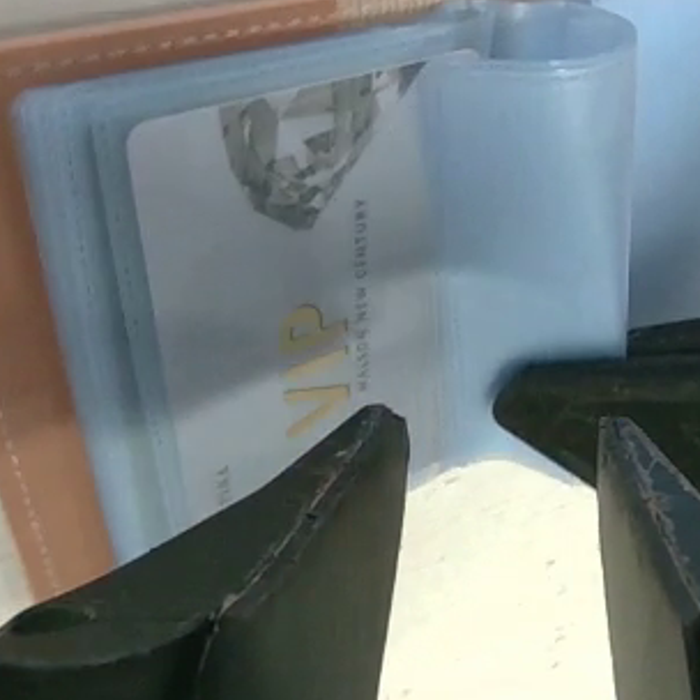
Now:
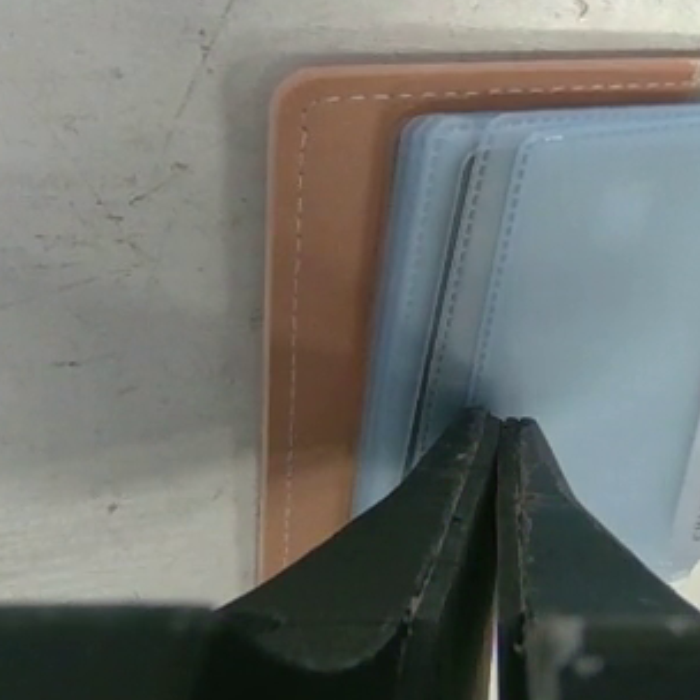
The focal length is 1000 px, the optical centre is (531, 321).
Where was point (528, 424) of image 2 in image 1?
moved
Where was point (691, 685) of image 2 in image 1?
on the gripper
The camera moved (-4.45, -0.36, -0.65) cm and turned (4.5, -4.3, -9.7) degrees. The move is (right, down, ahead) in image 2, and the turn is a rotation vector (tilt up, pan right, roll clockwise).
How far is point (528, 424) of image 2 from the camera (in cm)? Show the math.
Match in image 1: it moved, so can't triangulate
Depth ≈ 13.6 cm
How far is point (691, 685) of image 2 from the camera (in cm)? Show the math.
Match in image 1: it moves with the camera, so can't triangulate
Depth ≈ 3.1 cm
